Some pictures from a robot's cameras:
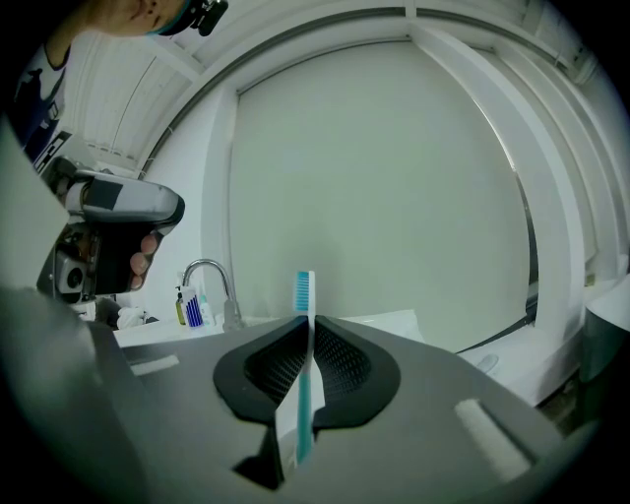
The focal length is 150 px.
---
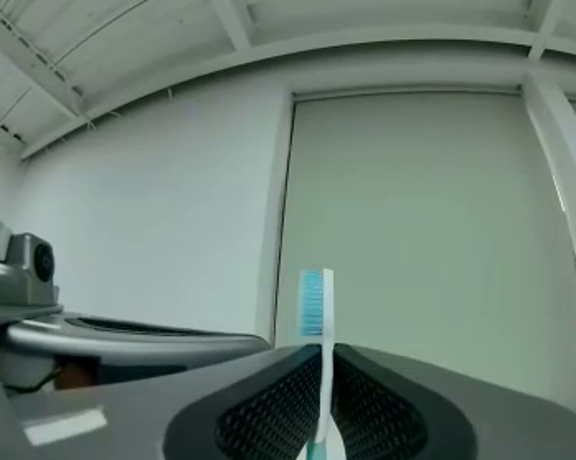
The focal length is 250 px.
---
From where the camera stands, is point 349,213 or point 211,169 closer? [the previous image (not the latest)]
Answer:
point 349,213
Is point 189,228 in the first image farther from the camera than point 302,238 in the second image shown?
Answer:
No.
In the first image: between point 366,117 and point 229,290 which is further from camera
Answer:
point 366,117
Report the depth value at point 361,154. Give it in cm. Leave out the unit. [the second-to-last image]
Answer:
57.4
